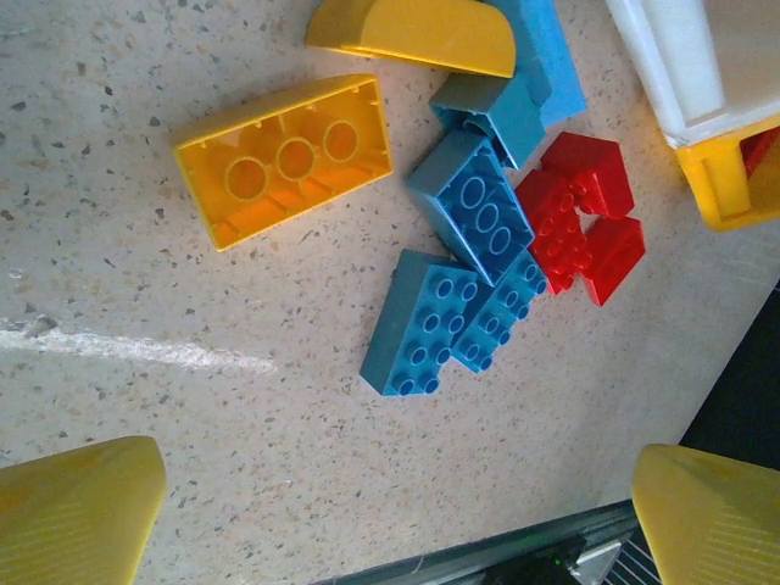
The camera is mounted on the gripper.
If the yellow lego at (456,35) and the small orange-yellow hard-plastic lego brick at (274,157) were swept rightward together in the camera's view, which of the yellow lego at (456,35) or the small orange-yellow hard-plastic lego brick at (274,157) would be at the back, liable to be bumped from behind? the small orange-yellow hard-plastic lego brick
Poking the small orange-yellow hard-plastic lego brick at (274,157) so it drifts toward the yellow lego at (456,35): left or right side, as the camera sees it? left
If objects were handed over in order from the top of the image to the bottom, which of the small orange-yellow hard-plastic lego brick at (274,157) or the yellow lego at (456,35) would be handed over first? the yellow lego
